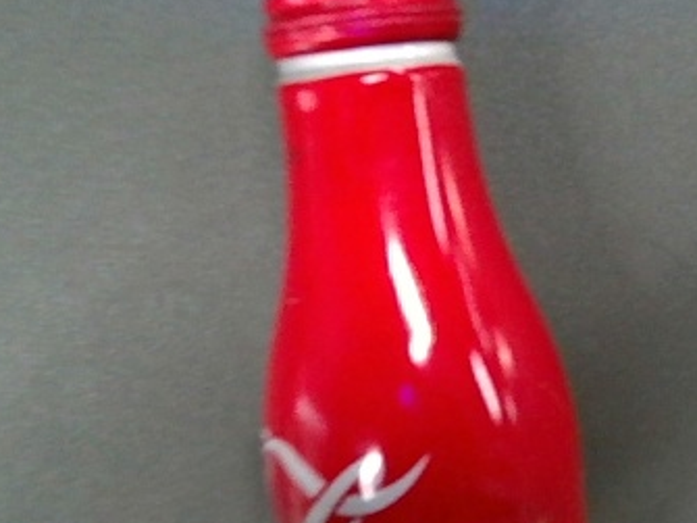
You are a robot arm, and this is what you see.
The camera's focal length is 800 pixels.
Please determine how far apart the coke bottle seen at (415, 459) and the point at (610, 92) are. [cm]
7.7 centimetres
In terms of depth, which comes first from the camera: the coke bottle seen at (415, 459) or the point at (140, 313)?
the coke bottle seen at (415, 459)
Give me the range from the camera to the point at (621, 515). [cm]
15.6 centimetres
